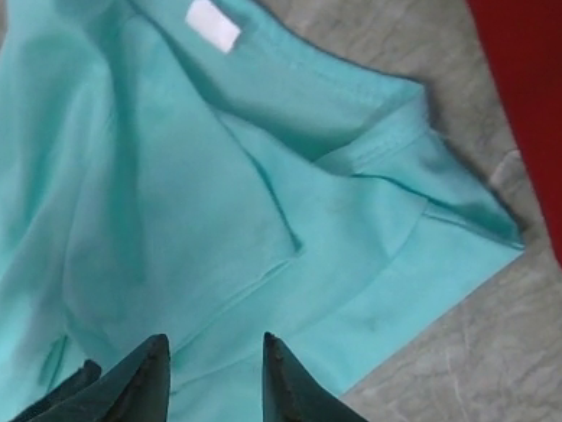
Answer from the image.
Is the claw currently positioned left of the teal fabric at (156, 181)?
nope
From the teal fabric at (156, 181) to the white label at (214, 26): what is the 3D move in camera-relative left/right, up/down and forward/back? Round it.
right by 3 cm; up by 6 cm; back by 5 cm
